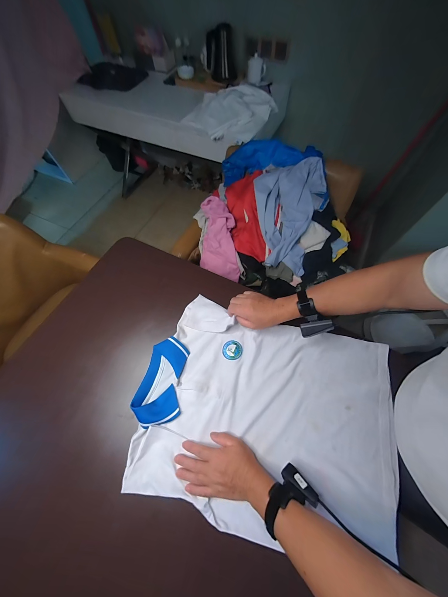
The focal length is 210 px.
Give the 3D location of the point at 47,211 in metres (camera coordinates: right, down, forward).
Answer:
(-1.591, -0.781, 1.909)

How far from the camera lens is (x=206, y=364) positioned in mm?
553

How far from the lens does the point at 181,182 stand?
1.97m

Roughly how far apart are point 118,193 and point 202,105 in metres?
1.30

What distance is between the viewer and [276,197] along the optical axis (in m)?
0.80

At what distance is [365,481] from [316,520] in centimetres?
18.4

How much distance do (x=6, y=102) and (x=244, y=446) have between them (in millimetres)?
2309

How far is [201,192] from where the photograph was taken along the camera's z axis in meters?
1.94

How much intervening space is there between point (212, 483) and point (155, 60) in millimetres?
2094

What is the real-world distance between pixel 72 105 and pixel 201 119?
35.89 inches

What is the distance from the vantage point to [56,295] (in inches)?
40.65

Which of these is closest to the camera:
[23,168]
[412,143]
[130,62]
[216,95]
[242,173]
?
[242,173]

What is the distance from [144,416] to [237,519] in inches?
10.98

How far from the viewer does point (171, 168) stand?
203.4cm

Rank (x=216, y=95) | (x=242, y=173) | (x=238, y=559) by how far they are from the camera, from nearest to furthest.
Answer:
(x=238, y=559) → (x=242, y=173) → (x=216, y=95)

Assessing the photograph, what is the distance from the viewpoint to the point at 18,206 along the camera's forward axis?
1.83m

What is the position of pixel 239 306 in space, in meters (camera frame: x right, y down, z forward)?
(0.040, 0.020, 0.529)

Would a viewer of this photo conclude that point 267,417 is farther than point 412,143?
No

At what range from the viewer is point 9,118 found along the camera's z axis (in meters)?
1.42

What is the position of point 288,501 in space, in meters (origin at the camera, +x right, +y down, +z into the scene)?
(0.111, 0.350, 0.365)

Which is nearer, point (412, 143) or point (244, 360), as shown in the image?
point (244, 360)

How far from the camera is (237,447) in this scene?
0.45m

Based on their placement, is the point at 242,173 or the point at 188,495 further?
the point at 242,173
